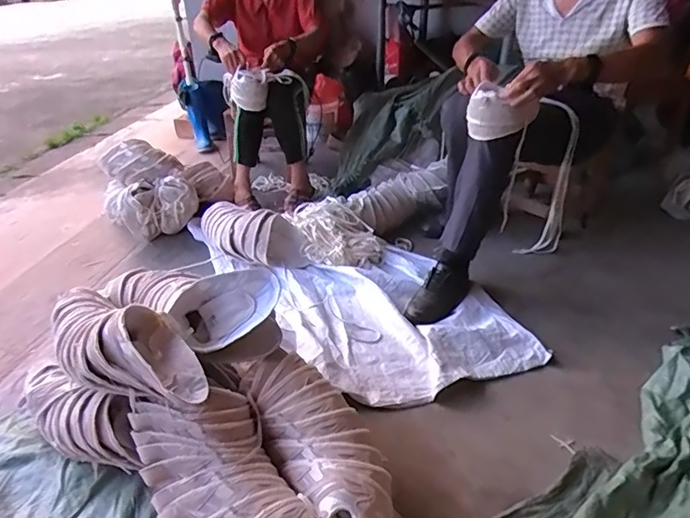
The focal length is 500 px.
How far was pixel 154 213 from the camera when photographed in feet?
5.921

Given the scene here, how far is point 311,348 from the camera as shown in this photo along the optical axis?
4.253 ft

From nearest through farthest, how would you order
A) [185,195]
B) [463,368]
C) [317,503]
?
[317,503] < [463,368] < [185,195]

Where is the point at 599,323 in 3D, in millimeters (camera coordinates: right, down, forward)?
(680, 176, 1424)

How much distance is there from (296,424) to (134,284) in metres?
0.528

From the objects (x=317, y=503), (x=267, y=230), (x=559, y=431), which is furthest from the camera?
(x=267, y=230)

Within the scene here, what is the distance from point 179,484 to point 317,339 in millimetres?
566

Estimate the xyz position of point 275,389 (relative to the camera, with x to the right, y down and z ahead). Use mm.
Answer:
(-137, 252, 949)

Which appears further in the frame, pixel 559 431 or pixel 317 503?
pixel 559 431

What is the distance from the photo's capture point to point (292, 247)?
1.641 meters

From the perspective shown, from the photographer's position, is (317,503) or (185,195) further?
(185,195)

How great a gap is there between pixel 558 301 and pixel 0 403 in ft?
4.989

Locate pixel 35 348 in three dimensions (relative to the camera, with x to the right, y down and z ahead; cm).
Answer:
(-87.6, 25.2, 131.5)

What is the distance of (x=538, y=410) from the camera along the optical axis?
1.163 m

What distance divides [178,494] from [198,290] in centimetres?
38.3

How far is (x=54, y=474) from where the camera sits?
3.132 ft

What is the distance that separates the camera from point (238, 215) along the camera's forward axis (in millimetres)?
1701

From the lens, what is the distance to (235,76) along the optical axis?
1.893m

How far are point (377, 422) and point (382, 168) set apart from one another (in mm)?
1276

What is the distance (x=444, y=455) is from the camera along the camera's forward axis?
1034 mm

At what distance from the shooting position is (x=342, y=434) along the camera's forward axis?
88.8 cm

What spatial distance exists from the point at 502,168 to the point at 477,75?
289mm

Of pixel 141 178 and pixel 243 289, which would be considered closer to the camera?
pixel 243 289
